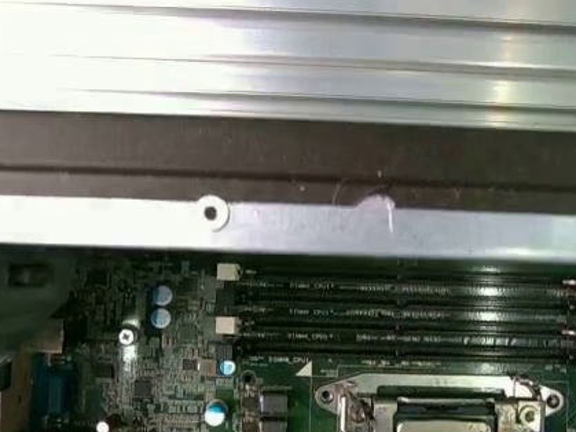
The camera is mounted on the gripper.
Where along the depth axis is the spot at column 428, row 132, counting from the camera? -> 7.7cm
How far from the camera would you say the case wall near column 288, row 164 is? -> 7.6cm
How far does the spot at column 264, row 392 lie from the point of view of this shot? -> 21.4cm
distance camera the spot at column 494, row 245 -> 7.7cm
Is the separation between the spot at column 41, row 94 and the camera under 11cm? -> nope
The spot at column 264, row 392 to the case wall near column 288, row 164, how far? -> 15.9cm
